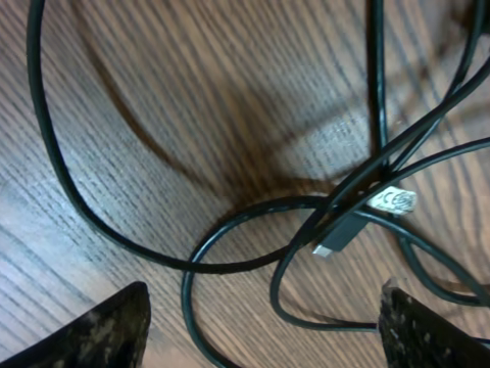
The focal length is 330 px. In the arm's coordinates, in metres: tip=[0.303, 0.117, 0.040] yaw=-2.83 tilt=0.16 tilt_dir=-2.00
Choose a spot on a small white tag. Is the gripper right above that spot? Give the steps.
Small white tag: at (394, 200)
Spot straight below the gripper: (254, 227)
Offset right in the picture: about 0.056 m
Offset up in the picture: about 0.012 m
Picture right, in the arm's axes = (cos(yaw), sin(yaw)) = (cos(-2.83), sin(-2.83)) = (-0.952, -0.307)
Picture up, in the arm's axes = (-sin(yaw), cos(yaw)) = (0.307, -0.952)
Move = offset right * picture right + offset up * picture up = 0.056 * (-0.952, -0.307) + 0.012 * (0.307, -0.952) = (-0.050, -0.029) m
Target = tip + move = (0.303, 0.117) + (-0.050, -0.029) = (0.253, 0.088) m
Length of the move = sqrt((-0.050)^2 + (-0.029)^2) = 0.058 m
Lined up (within 0.02 m)? 0.058 >= 0.02, so no
